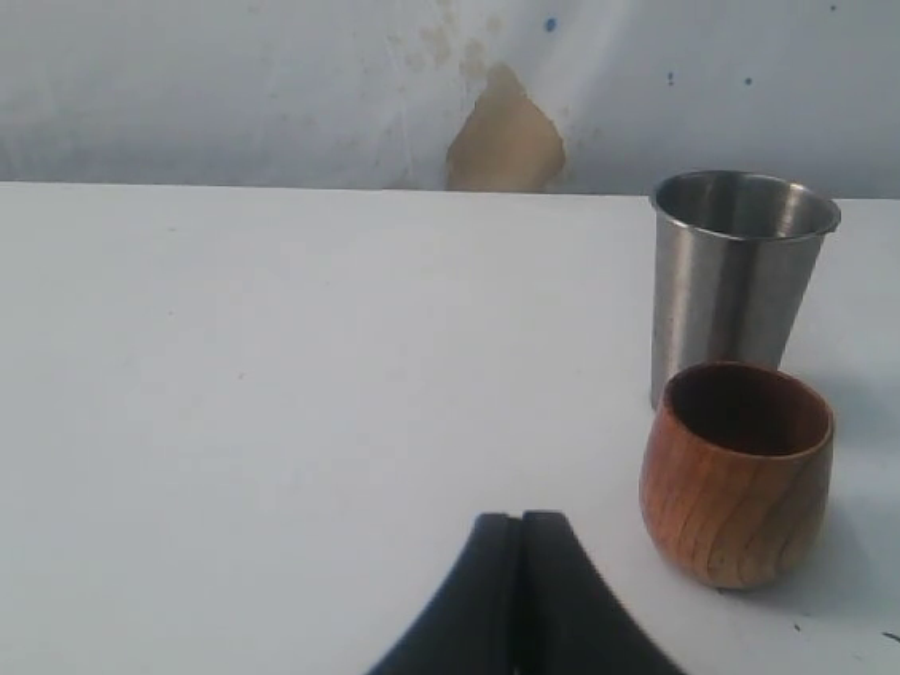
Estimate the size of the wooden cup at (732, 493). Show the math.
Actual size ~ 9.5 cm
Endpoints: (714, 584), (757, 367)
Size in the image = sqrt((757 - 714)**2 + (584 - 367)**2) = 221 px
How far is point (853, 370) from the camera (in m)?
0.484
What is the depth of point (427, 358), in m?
0.484
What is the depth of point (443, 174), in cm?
76.5
